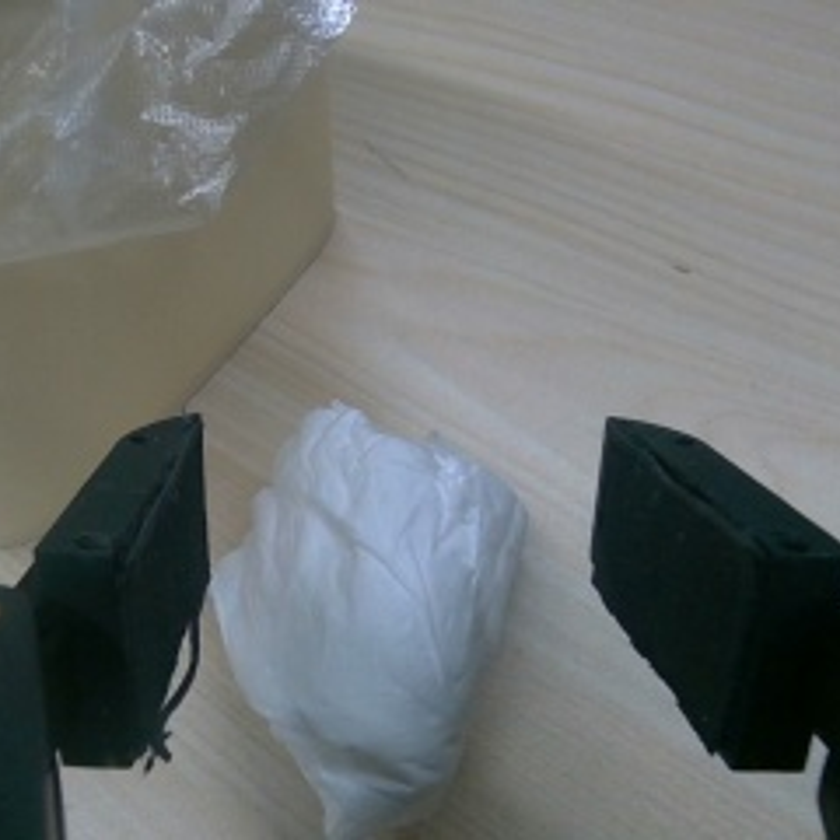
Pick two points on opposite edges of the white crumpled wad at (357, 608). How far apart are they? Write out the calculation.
Real span: about 5.7 cm
Endpoints: (300, 769), (417, 442)
Span in the image = sqrt((417 - 300)^2 + (769 - 442)^2) = 347 px
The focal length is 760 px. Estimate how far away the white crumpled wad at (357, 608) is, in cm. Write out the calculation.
Depth = focal length * real span / span in the image = 760 * 5.7 / 347 = 12.5 cm
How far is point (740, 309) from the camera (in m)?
0.19
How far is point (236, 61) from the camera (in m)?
0.12
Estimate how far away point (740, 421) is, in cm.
17.2
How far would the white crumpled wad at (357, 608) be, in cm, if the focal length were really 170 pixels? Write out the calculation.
Depth = focal length * real span / span in the image = 170 * 5.7 / 347 = 2.8 cm
